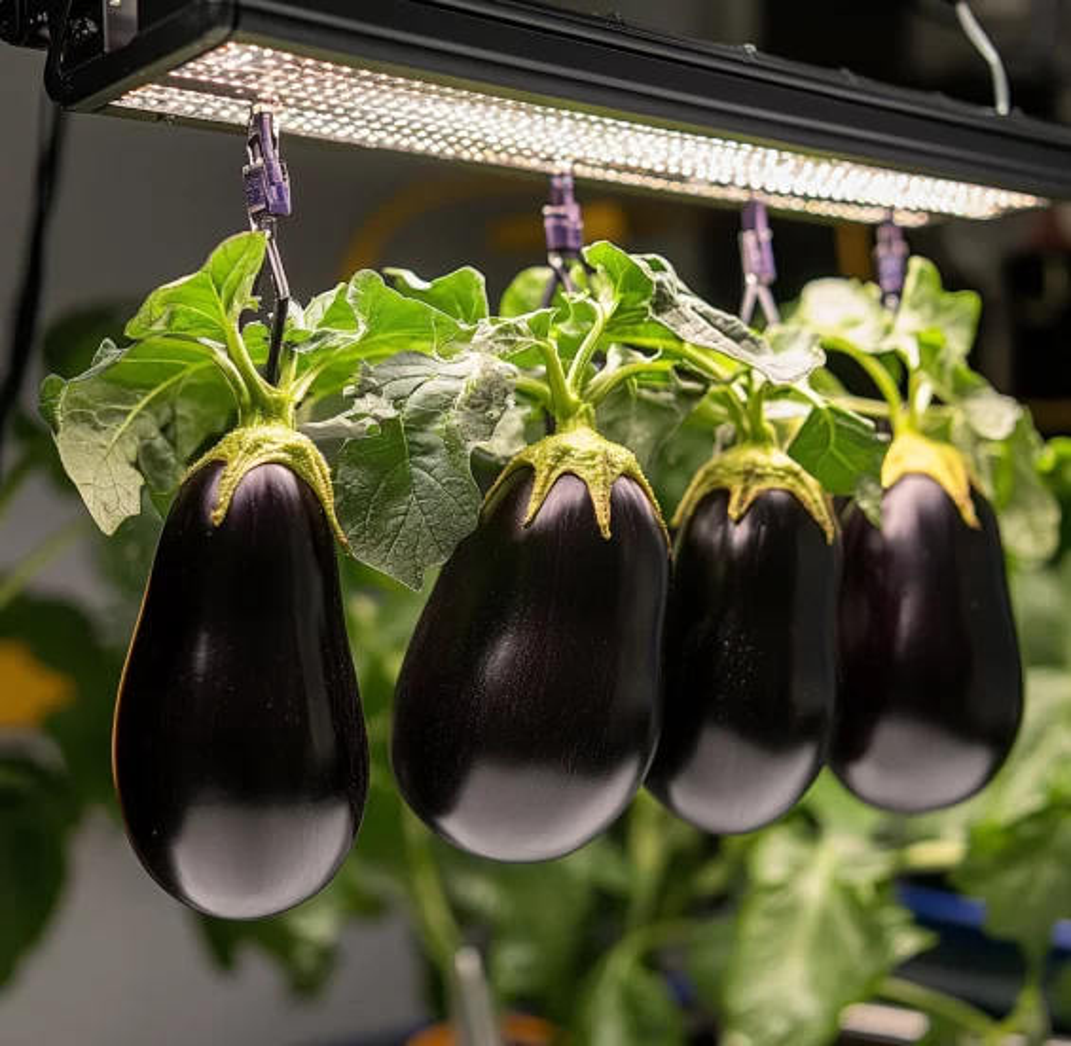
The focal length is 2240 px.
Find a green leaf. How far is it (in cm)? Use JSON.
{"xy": [417, 459], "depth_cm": 86.4}
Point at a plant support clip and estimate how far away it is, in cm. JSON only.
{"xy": [268, 215], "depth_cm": 87.9}
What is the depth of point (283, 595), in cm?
84.9
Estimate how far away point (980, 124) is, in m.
1.07
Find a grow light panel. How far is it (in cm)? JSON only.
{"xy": [546, 141], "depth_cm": 98.8}
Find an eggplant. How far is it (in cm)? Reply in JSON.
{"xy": [243, 702], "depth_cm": 83.8}
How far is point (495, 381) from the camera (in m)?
0.87
